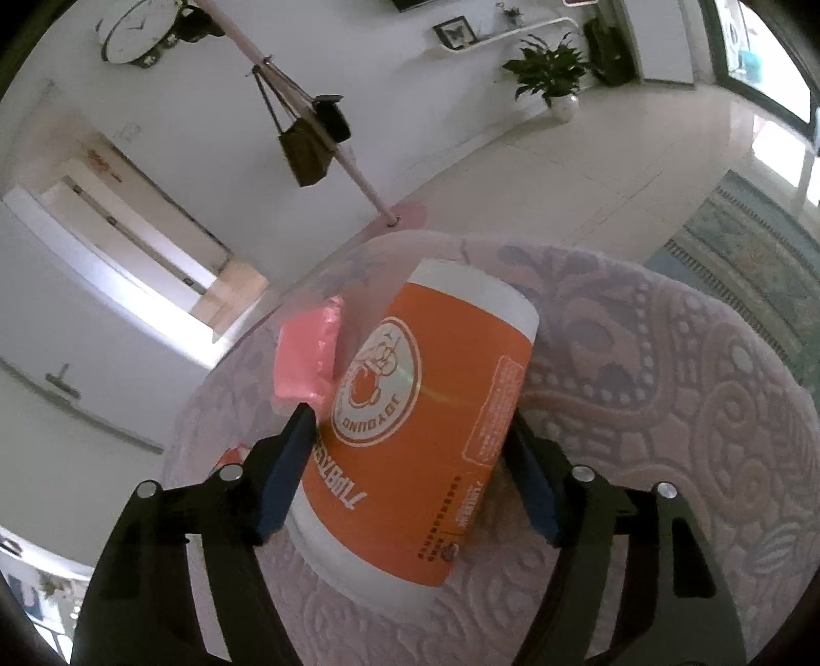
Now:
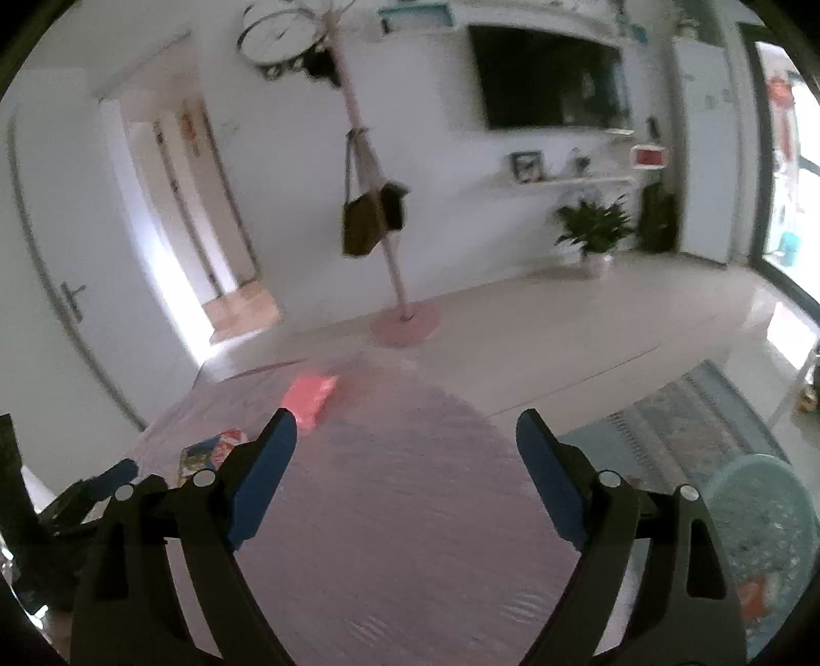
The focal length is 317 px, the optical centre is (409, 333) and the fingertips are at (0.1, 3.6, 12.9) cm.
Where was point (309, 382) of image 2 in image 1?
[306, 328]
